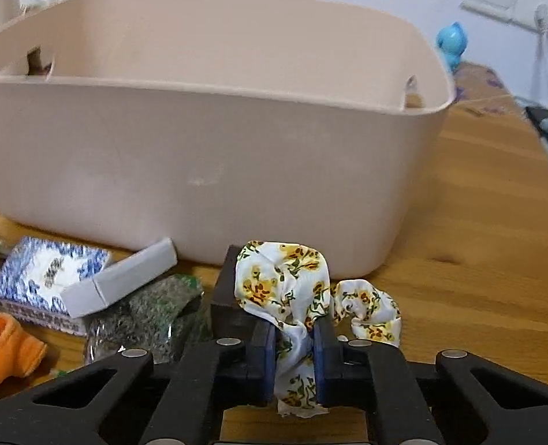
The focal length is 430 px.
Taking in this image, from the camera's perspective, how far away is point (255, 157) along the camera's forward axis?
18.1 centimetres

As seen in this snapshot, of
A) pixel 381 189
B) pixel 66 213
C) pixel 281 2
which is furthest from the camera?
pixel 281 2

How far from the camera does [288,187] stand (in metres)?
0.192

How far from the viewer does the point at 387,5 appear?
580 mm

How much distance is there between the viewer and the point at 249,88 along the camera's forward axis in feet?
1.181

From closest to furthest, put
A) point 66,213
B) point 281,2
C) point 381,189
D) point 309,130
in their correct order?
point 309,130 < point 381,189 < point 66,213 < point 281,2

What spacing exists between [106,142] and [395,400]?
0.167 metres

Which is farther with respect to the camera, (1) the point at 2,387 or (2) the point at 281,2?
(2) the point at 281,2

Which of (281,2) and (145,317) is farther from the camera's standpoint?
(281,2)

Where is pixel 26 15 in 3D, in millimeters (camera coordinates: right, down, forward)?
(-192, -158, 265)

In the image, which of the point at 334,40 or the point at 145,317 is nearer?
the point at 145,317

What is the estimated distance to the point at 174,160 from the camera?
0.619 feet

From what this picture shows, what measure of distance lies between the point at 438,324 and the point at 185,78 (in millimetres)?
287

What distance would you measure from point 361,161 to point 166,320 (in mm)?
108

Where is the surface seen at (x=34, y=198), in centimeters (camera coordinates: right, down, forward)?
(-14.3, -1.4, 22.9)

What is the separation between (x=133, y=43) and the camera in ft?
1.141

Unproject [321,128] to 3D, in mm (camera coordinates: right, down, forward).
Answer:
(19, -37, 168)

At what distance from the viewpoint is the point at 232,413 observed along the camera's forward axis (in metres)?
0.184

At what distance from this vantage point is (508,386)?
74 mm

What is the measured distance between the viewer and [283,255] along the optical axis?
0.140m

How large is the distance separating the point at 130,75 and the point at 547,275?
1.258ft

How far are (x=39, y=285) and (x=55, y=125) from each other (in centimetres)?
8.3

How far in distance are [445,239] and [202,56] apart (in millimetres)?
247
